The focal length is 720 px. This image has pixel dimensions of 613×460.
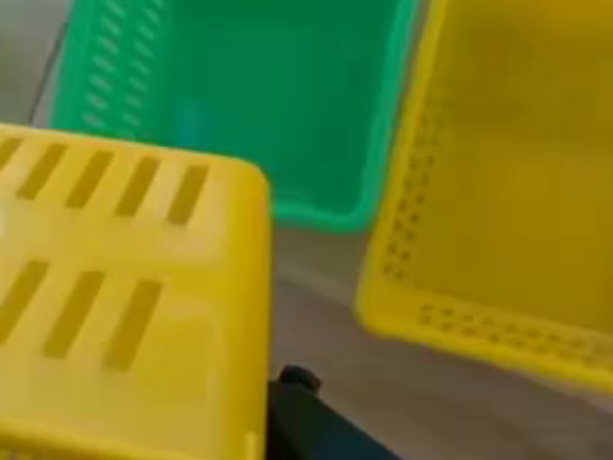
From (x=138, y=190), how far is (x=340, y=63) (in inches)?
8.30

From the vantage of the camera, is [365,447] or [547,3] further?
[547,3]

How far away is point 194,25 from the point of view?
0.319m

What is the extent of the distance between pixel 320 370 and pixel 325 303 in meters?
0.030

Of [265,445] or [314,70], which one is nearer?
[265,445]

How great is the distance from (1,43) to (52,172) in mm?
301

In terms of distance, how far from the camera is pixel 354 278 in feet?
1.094

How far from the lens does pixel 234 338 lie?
0.292 feet

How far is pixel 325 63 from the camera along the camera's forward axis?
0.311m

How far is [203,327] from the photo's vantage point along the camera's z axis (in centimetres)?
8.8

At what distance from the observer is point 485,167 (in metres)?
0.291

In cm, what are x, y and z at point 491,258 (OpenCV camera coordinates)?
(6.8, 1.2, 28.6)

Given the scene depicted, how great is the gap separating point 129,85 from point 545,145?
0.529 ft

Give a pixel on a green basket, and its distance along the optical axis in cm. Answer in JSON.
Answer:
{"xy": [238, 36], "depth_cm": 31.7}

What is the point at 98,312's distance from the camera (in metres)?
0.087

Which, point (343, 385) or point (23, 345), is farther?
point (343, 385)

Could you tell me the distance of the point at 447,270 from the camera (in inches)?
11.26

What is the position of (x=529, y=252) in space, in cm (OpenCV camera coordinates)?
(8.1, 0.9, 28.5)
